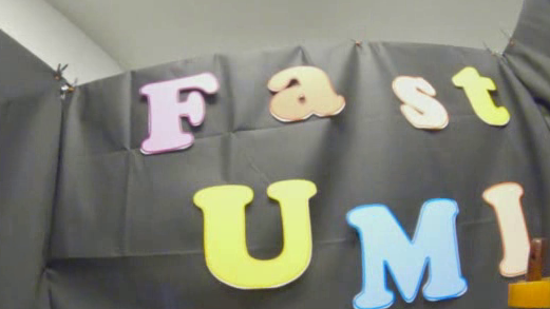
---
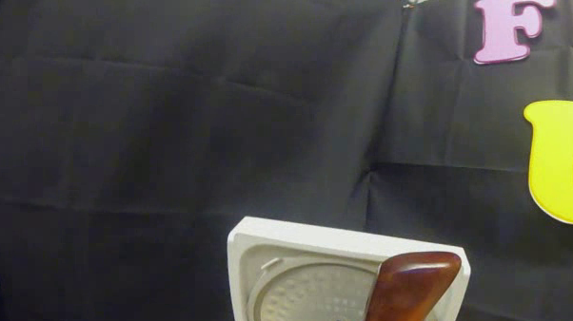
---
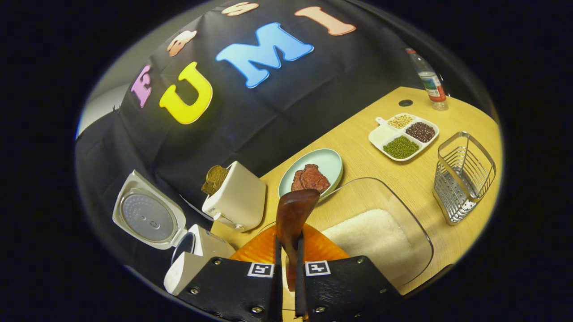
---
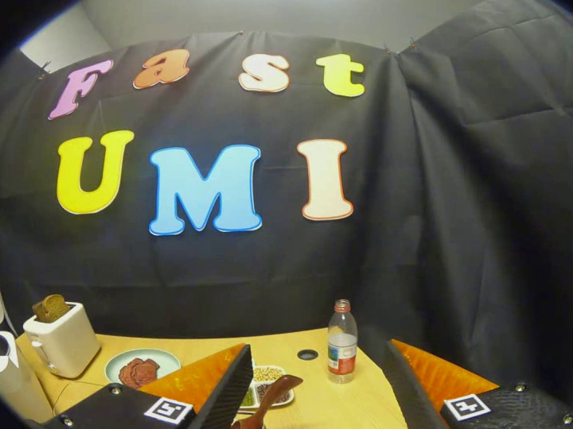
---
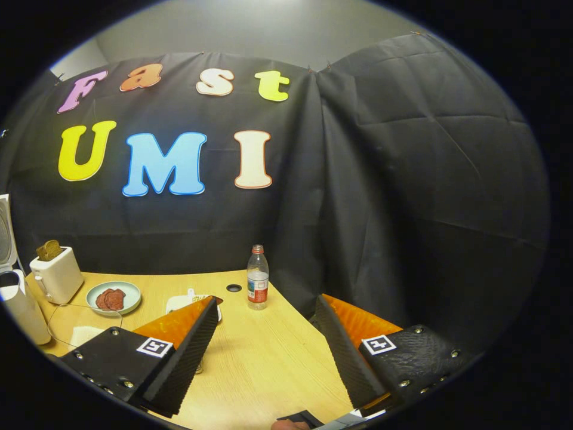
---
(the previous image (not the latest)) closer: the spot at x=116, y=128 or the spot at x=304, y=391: the spot at x=304, y=391
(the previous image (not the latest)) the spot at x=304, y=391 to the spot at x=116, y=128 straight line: 105.9cm
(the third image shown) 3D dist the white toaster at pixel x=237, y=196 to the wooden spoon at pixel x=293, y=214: 34.3cm
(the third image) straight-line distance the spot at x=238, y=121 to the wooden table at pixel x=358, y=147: 52.0cm
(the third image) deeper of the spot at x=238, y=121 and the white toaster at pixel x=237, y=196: the spot at x=238, y=121
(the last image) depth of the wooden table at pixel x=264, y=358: 30.2cm
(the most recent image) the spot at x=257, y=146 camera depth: 81.8cm
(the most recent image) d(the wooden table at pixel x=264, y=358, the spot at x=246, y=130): 95.3cm
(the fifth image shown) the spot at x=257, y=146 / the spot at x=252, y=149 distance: 3.2cm
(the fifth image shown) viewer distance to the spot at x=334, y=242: 73.8cm
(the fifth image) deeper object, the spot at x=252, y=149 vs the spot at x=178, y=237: the spot at x=252, y=149
